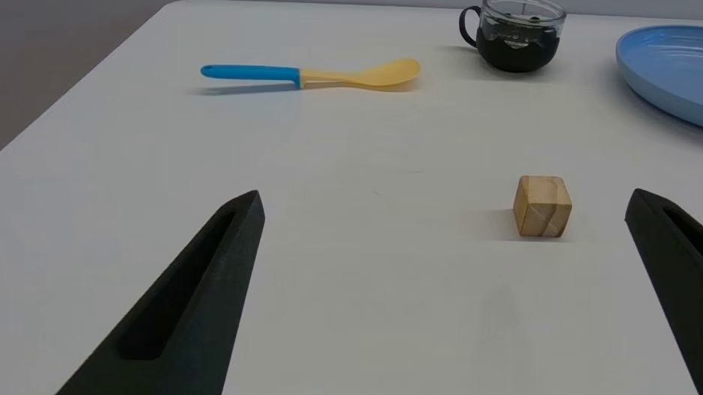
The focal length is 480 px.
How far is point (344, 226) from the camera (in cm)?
27.6
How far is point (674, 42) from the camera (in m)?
0.480
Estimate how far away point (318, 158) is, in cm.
32.6
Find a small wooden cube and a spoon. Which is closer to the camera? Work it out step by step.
Small wooden cube: pixel (543, 200), depth ≈ 26.4 cm
Spoon: pixel (396, 72), depth ≈ 41.3 cm
Depths: 26.4 < 41.3
Closer: small wooden cube
